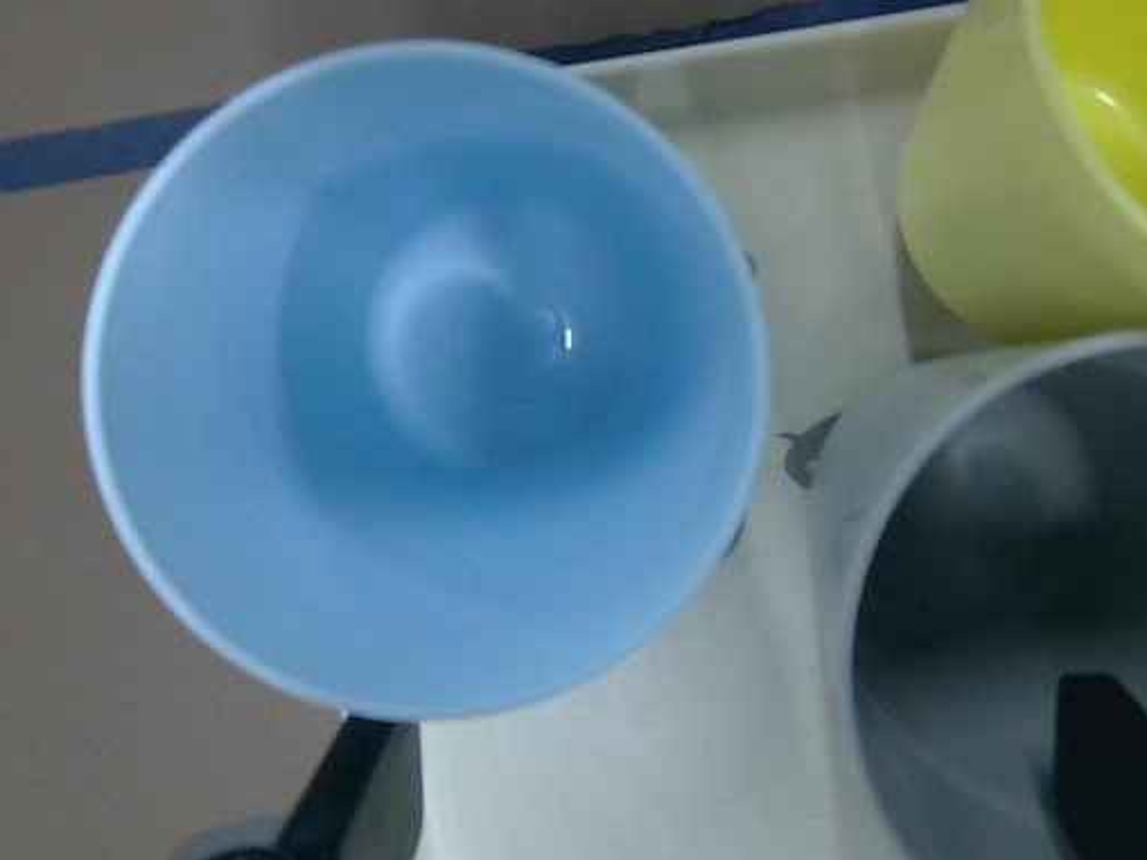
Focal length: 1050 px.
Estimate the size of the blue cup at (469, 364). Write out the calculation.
Physical span: about 7.6 cm
Edges: (102, 487), (747, 272)
Span in the image = sqrt((747 - 102)^2 + (487 - 272)^2) = 680 px
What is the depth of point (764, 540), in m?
0.201
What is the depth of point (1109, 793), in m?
0.128
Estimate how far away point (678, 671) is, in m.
0.203
